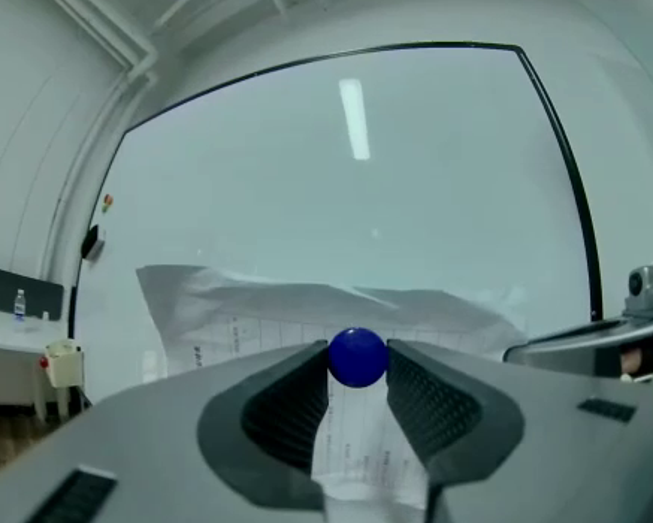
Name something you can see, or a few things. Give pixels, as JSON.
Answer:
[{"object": "magnet", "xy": [356, 356]}, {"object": "wrinkled paper", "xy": [250, 314]}]

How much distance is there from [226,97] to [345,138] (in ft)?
1.118

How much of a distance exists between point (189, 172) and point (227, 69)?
1408mm

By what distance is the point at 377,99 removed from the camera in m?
0.292

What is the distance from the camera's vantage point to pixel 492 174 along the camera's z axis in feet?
0.731

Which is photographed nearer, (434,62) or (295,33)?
(434,62)

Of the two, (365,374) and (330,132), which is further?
(330,132)

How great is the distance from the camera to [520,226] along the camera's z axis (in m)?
0.205

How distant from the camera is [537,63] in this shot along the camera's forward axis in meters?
0.443

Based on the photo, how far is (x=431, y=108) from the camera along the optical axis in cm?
26.1

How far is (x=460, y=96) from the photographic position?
24.7 cm

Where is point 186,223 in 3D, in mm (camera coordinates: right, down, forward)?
(-257, -63, 380)

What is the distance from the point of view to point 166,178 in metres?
0.432

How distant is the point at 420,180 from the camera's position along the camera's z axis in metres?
0.254

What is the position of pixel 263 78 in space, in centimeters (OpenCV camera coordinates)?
(-14.7, -38.6, 38.7)

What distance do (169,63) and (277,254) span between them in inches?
100.23

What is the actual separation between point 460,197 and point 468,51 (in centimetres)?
31.0

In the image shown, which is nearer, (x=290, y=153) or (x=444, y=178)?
(x=444, y=178)
